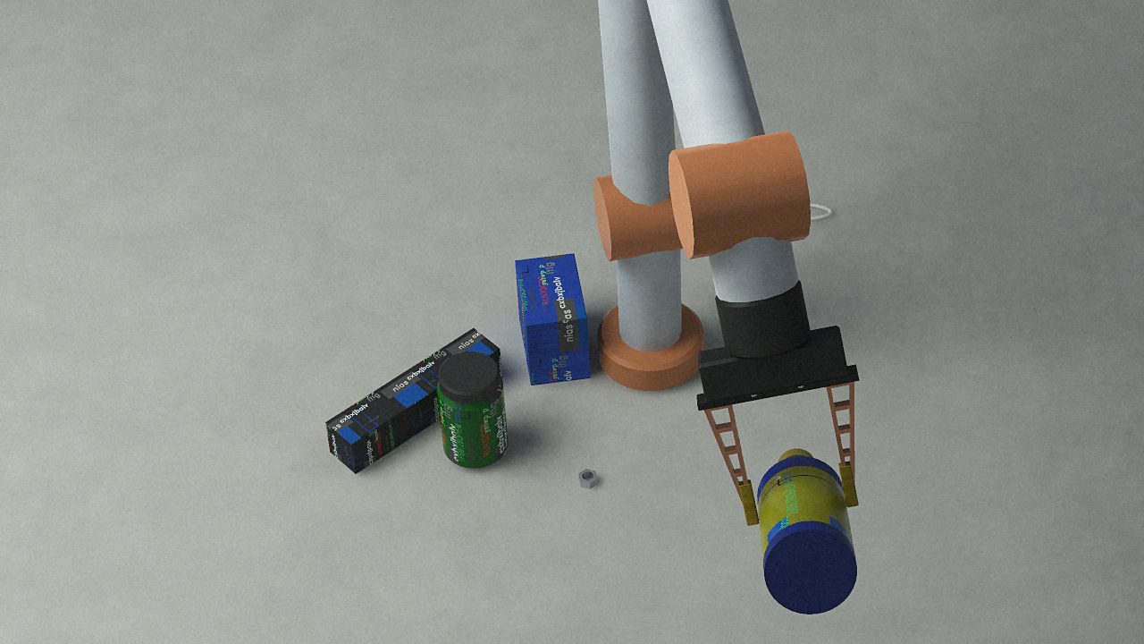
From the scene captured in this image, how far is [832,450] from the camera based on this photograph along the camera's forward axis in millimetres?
2486

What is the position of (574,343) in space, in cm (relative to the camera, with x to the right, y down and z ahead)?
(0.2, 2.0, 252.9)

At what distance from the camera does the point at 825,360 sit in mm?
1910

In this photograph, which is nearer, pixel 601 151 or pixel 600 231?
pixel 600 231

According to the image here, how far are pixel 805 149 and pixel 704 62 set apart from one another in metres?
0.88

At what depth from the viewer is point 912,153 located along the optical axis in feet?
9.12

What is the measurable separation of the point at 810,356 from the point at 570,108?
992 millimetres

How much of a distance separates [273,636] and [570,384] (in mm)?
398

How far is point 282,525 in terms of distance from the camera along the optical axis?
2.45m

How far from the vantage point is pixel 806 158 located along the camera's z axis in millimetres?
2780

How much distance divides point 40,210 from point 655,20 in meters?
1.01

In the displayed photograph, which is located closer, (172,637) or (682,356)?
(172,637)

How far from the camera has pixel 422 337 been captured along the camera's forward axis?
8.579 ft

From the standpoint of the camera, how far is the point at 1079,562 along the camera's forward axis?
2378 millimetres

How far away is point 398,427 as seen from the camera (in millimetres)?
2495

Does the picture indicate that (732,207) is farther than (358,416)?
No

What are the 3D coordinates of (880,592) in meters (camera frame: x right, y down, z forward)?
(0.273, 0.239, 2.363)
